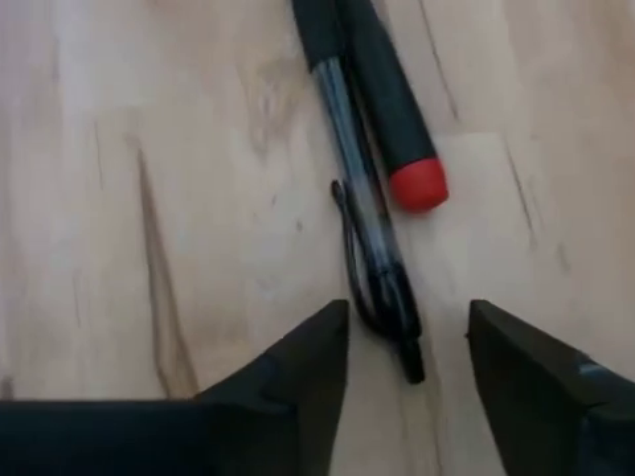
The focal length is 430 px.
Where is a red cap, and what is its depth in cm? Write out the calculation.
Location: (418, 183)
Opposite edges: (394, 196), (445, 177)
Span in the image = √((445 - 394)² + (196 - 177)²) = 54 px
True span ≈ 1.4 cm
Depth = focal length · true span / span in the image = 430 · 1.4 / 54 = 11.1 cm
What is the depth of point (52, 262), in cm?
10.9
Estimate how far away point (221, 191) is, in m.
0.116
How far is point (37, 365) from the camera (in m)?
0.104
